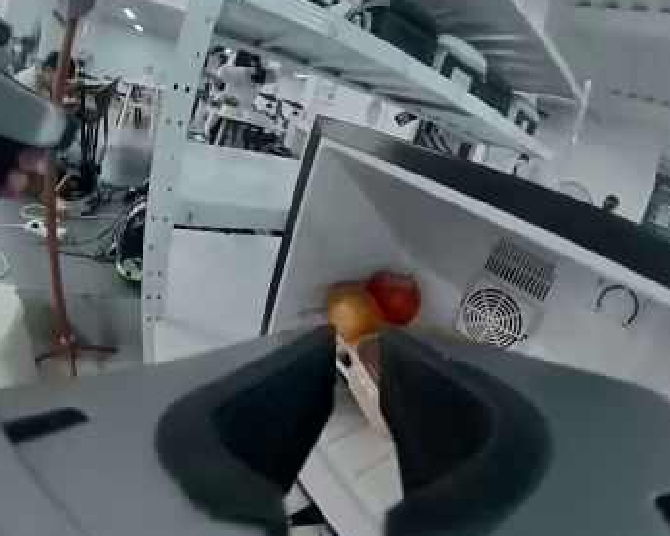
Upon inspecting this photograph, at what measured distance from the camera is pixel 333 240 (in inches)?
14.64

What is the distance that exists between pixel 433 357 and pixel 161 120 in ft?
1.717

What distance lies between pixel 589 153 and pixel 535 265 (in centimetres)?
514.8

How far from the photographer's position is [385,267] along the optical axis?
0.461 metres

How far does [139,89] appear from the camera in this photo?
343.0cm

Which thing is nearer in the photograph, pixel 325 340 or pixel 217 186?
pixel 325 340

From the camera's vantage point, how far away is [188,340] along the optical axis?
60.2 centimetres

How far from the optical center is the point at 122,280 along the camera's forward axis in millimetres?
1258

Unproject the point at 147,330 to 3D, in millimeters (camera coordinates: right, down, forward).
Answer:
(-411, 156, 613)

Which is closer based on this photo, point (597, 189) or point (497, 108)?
point (497, 108)

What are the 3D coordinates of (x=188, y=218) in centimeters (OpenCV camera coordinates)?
(-28.2, -8.3, 52.8)

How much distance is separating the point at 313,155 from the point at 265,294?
2.140 ft

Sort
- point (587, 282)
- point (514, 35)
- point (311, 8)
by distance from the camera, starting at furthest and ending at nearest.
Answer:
point (514, 35) > point (311, 8) > point (587, 282)

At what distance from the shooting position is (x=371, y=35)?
47.4 centimetres

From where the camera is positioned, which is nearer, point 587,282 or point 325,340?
point 325,340

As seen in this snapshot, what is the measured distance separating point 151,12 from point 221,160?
572.9 cm

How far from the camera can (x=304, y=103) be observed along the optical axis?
17.262 feet

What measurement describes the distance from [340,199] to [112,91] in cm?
299.9

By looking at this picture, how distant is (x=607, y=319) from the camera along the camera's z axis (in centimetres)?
25.2

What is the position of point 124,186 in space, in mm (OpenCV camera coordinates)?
(-1771, -583, 2105)

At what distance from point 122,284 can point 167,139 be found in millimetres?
1111

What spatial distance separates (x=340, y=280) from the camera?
42.0 cm

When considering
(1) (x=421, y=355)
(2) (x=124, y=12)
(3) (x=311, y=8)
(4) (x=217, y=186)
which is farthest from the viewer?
(2) (x=124, y=12)
